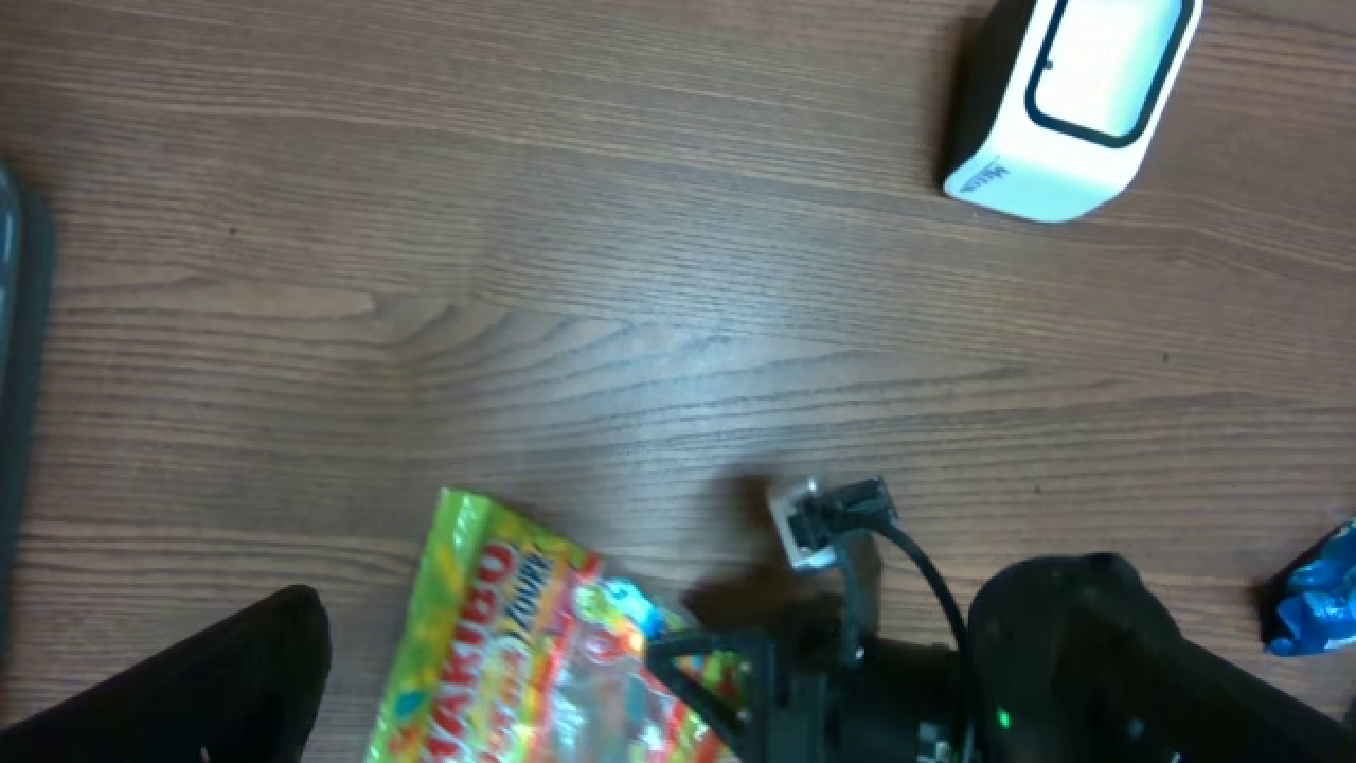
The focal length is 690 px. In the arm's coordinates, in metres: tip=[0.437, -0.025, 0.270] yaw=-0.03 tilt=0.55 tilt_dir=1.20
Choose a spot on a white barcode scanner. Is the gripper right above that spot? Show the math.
White barcode scanner: at (1075, 60)
Where the gripper would land: (572, 477)
Offset right in the picture: about 0.242 m
Offset up in the picture: about 0.213 m
Picture right, in the arm's axes = (cos(yaw), sin(yaw)) = (cos(-0.03), sin(-0.03)) = (1.000, -0.030)
Picture up, in the arm's axes = (-sin(yaw), cos(yaw)) = (0.030, 1.000)
Move = offset right * picture right + offset up * picture up = 0.242 * (1.000, -0.030) + 0.213 * (0.030, 1.000) = (0.248, 0.206) m
Goal = tip + move = (0.437, -0.025) + (0.248, 0.206) = (0.685, 0.181) m
Length of the move = sqrt(0.248^2 + 0.206^2) = 0.322 m
Lined up (within 0.02 m)? 0.322 >= 0.02, so no
